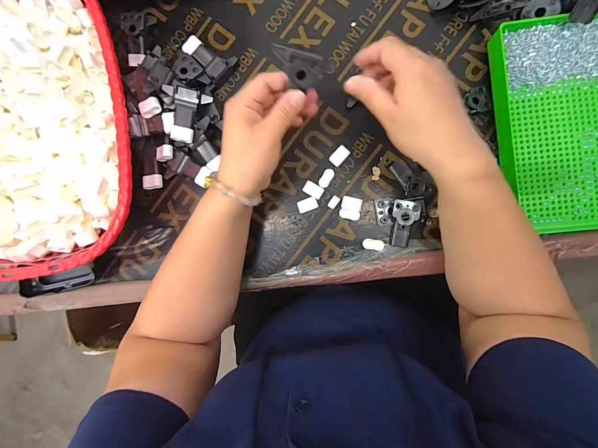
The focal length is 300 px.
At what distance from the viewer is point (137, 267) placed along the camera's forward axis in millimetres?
420

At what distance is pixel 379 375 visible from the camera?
0.847ft

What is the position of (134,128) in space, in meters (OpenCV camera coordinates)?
(-0.213, -0.123, 0.383)

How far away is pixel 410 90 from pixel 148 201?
1.176 ft

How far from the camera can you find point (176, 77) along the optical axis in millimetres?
385

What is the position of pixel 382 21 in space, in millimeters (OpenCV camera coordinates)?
(110, -268, 392)

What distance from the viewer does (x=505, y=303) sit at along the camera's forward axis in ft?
1.002

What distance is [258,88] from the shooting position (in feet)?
0.982

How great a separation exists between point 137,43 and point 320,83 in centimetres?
25.6

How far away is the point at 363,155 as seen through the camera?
0.394 metres

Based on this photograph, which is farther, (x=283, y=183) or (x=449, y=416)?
(x=283, y=183)

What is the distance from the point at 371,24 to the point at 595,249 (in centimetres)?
39.8

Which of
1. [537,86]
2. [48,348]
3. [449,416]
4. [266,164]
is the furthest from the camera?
[48,348]

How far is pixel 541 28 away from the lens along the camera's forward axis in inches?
13.53

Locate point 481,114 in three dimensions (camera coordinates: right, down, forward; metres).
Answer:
(0.232, -0.140, 0.378)

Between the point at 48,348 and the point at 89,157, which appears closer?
the point at 89,157

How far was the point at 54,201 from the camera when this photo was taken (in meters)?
0.354

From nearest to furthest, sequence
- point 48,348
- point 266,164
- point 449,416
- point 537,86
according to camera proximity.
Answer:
1. point 449,416
2. point 266,164
3. point 537,86
4. point 48,348

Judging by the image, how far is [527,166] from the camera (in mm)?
362

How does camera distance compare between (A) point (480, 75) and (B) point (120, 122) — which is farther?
(A) point (480, 75)

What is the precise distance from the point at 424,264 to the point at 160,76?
1.313 ft

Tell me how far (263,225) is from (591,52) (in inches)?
17.51
